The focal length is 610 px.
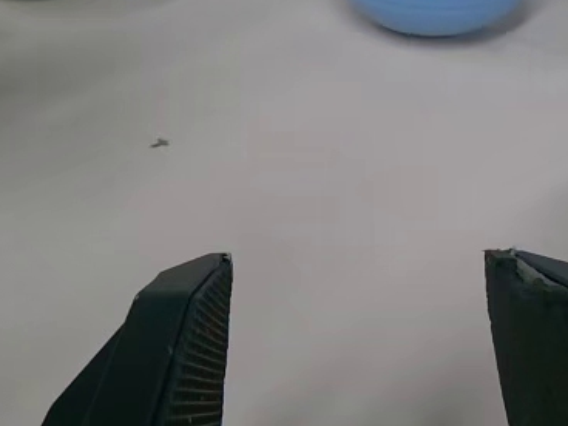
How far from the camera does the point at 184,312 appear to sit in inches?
2.91

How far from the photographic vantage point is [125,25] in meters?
0.391

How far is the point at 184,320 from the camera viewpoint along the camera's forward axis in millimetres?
73

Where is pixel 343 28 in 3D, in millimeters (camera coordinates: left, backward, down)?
(-37, -376, -116)

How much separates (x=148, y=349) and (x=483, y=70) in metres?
0.315

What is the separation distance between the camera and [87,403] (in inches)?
2.53

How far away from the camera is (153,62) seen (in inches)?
13.96

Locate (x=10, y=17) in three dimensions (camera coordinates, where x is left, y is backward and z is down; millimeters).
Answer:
(183, -403, -131)

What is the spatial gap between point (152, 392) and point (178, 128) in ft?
0.827

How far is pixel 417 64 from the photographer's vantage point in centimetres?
34.4

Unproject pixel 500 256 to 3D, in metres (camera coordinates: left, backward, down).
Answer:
(-0.034, -0.094, 0.007)

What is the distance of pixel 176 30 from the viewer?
38.3 cm

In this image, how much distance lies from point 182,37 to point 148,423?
34.5 cm

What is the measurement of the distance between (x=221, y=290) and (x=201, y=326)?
16 mm

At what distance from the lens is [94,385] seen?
6.6cm

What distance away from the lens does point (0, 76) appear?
35.1 centimetres
